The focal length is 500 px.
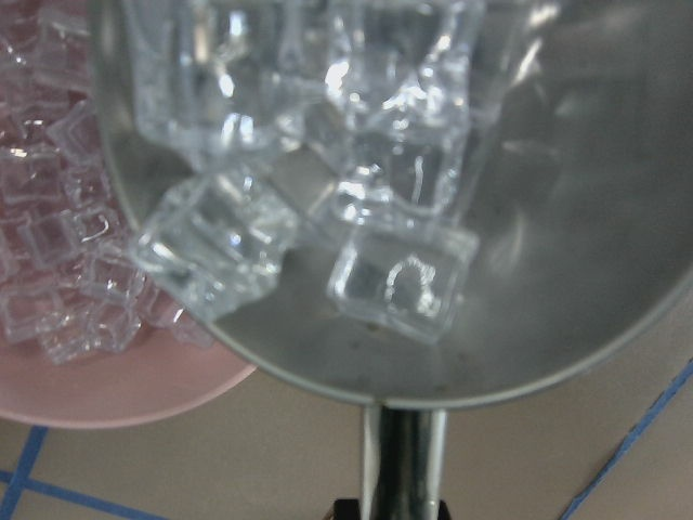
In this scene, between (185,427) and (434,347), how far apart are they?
0.287 meters

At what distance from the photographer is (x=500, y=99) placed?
12.7 centimetres

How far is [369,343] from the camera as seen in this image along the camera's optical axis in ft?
0.326

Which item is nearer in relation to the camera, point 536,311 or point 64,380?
point 536,311

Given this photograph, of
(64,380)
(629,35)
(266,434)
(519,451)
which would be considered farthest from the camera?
(519,451)

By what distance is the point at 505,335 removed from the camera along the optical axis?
0.342 feet

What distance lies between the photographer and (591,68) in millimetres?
127

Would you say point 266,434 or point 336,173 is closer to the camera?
point 336,173

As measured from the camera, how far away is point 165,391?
0.769 ft

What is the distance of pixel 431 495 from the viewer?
111 millimetres

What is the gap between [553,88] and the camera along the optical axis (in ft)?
0.424

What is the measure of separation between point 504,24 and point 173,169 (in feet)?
0.388

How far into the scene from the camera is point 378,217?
110mm

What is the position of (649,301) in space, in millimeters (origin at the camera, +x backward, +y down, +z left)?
(-102, 9, -62)

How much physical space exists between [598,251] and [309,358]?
0.066 meters

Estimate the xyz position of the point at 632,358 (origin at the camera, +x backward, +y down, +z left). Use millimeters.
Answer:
(-361, 72, -206)

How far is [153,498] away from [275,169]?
34.1cm

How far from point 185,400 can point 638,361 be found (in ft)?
1.034

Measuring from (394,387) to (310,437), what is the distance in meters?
0.280

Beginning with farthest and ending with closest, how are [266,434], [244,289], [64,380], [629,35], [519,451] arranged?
[519,451] → [266,434] → [64,380] → [629,35] → [244,289]

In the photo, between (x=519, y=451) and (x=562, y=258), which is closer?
(x=562, y=258)

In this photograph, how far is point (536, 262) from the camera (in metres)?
0.115

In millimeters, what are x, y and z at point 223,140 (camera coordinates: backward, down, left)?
(-99, -23, 25)
